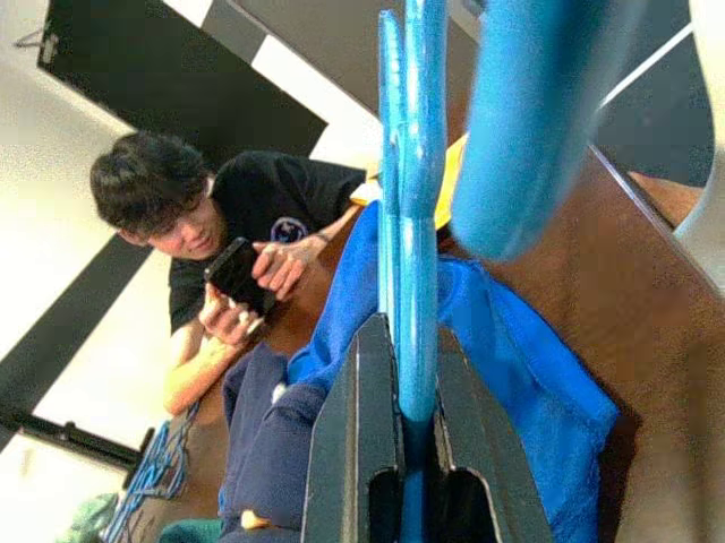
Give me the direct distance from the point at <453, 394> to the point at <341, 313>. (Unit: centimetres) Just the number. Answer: 19.8
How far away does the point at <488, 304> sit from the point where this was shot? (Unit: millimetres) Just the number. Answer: 222
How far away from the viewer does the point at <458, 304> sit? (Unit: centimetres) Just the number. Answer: 22.2
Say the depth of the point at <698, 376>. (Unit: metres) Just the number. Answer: 0.146
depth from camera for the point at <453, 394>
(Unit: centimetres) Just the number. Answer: 7.5
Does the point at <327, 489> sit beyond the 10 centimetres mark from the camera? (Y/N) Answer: N.
